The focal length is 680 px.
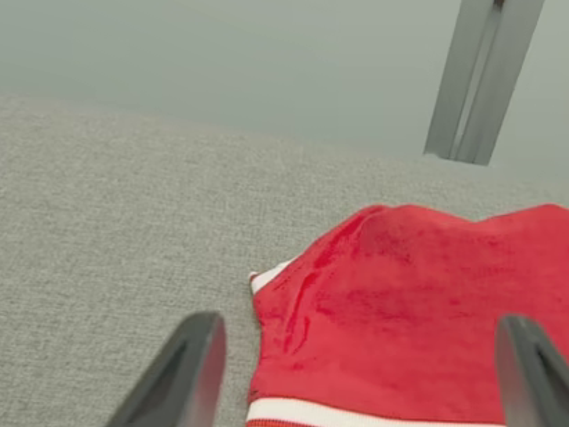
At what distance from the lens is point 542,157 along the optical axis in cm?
75.8

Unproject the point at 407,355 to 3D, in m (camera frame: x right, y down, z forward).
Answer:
(0.044, 0.050, 0.234)

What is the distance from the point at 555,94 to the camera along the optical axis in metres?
0.72

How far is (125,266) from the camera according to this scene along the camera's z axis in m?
0.29

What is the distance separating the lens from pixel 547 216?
0.23 meters

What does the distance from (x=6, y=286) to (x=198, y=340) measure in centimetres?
19.9

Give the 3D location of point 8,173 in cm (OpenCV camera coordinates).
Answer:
(-13.5, -1.9, 34.9)

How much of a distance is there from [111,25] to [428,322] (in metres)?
0.59

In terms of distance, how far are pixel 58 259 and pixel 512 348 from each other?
9.08 inches

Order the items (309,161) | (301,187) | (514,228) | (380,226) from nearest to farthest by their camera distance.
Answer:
(514,228), (380,226), (301,187), (309,161)

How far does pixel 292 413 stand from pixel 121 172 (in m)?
0.19

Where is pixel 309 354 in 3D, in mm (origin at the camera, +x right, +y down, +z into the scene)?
(9, 51, 240)

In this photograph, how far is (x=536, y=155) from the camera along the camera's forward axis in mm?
757

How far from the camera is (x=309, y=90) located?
748 millimetres

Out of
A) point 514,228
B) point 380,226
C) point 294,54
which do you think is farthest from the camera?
point 294,54

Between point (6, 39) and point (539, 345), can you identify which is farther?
point (6, 39)

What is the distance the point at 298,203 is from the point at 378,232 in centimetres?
9.4

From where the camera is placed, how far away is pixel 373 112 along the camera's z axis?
2.474ft

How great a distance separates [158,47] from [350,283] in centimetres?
53.9

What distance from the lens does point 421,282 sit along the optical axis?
242 millimetres

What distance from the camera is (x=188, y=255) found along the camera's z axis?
30.0 centimetres

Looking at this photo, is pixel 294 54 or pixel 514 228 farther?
pixel 294 54
